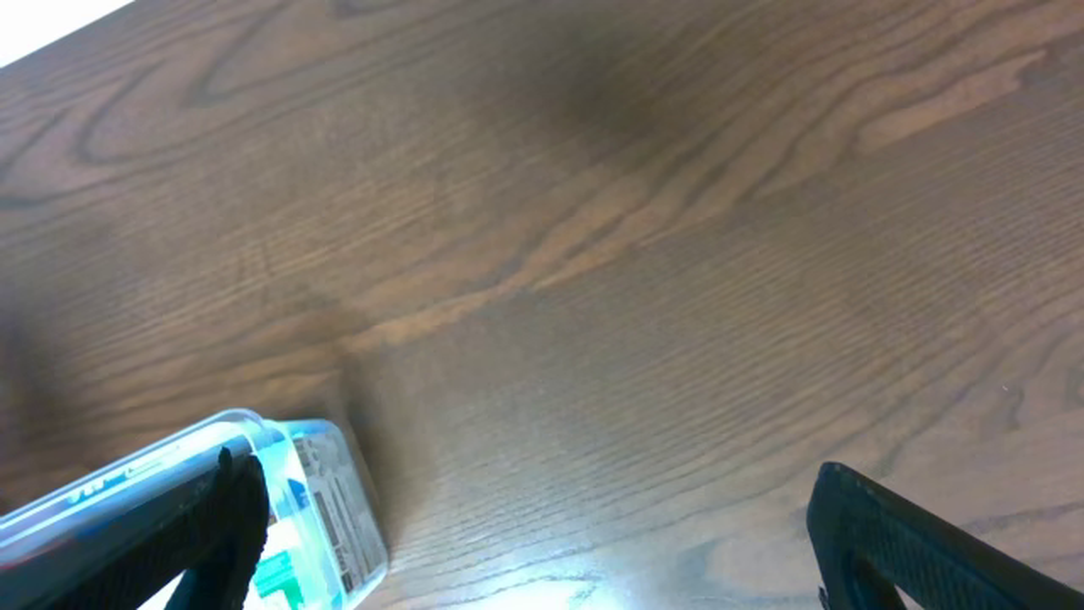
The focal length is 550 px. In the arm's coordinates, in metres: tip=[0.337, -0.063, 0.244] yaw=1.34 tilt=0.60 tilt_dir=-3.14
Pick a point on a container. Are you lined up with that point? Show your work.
Container: pixel (322, 566)
Spot straight below the gripper: (603, 422)
Error right in the picture ≈ -0.144 m
Error up in the picture ≈ -0.073 m
Picture right, in the arm's axes = (cos(yaw), sin(yaw)) = (cos(1.34), sin(1.34)) = (0.229, 0.973)
Picture up, in the arm's axes = (-sin(yaw), cos(yaw)) = (-0.973, 0.229)
Move = error right × picture right + error up × picture up = -0.144 × (0.229, 0.973) + (-0.073) × (-0.973, 0.229) = (0.038, -0.157) m
Target = tip + move = (0.337, -0.063) + (0.038, -0.157) = (0.375, -0.220) m
Distance to move = √(0.038² + (-0.157)²) = 0.162 m
Lined up (within 0.02 m)? 0.162 ≥ 0.02, so no
